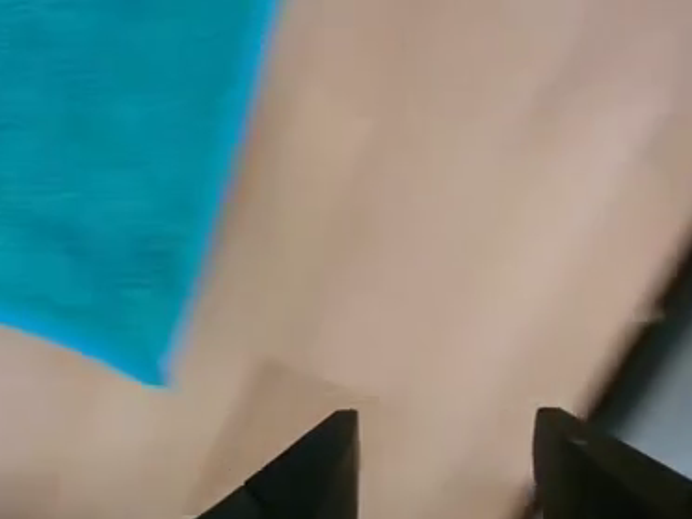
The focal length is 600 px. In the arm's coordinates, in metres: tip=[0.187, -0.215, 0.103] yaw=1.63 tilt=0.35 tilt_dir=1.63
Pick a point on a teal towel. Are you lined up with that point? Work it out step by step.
Teal towel: pixel (13, 123)
Where the gripper would land: (304, 286)
Offset right in the picture ~ -0.080 m
Offset up in the picture ~ 0.054 m
Picture right, in the arm's axes = (cos(yaw), sin(yaw)) = (cos(1.63), sin(1.63)) = (-0.059, 0.998)
Picture up, in the arm's axes = (-sin(yaw), cos(yaw)) = (-0.998, -0.059)
Move = offset right * picture right + offset up * picture up = -0.080 * (-0.059, 0.998) + 0.054 * (-0.998, -0.059) = (-0.049, -0.083) m
Target = tip + move = (0.187, -0.215) + (-0.049, -0.083) = (0.138, -0.298) m
Length of the move = sqrt((-0.049)**2 + (-0.083)**2) = 0.096 m
Lined up (within 0.02 m)? 0.096 >= 0.02, so no
